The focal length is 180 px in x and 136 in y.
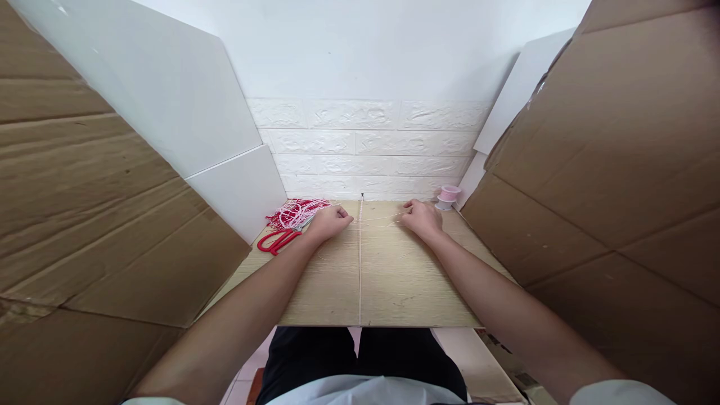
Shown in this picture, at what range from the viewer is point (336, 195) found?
22.20 inches

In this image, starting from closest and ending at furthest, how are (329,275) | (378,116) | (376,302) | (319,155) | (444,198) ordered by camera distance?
(376,302) → (329,275) → (378,116) → (319,155) → (444,198)

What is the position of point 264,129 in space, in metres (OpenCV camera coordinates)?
(-0.228, -0.224, 0.406)

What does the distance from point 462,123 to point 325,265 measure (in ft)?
1.639

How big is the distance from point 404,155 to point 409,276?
0.366 metres

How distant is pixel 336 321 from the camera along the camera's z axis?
264 millimetres

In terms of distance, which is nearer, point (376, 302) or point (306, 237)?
point (376, 302)

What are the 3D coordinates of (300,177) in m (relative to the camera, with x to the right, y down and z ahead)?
(-0.184, -0.096, 0.512)

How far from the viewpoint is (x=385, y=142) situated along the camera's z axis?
0.428 m

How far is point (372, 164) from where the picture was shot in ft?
1.552

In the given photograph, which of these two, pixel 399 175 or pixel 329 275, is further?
pixel 399 175

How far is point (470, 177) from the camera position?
1.520 feet

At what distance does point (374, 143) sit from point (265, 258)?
16.38 inches

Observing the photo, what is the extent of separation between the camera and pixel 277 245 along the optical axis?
39.0cm

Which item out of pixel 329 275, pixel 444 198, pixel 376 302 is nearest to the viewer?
pixel 376 302

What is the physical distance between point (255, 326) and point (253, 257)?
18.6 centimetres

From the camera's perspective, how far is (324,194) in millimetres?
562

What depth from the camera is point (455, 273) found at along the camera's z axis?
302 mm

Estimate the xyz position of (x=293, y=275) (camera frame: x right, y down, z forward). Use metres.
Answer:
(-0.116, 0.160, 0.293)

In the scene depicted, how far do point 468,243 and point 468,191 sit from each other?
6.99 inches

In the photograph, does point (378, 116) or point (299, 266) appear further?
point (378, 116)

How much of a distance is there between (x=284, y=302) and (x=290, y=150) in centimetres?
42.0

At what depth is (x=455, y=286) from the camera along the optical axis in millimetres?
299
